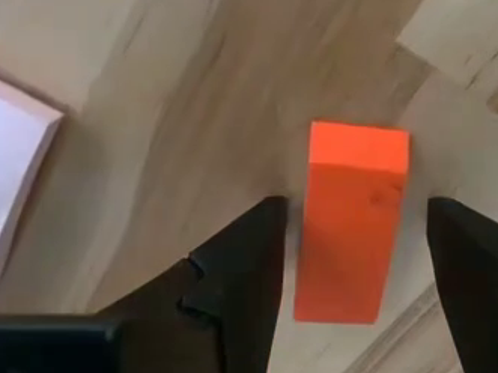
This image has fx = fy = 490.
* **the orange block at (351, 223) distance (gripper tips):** 0.4 in
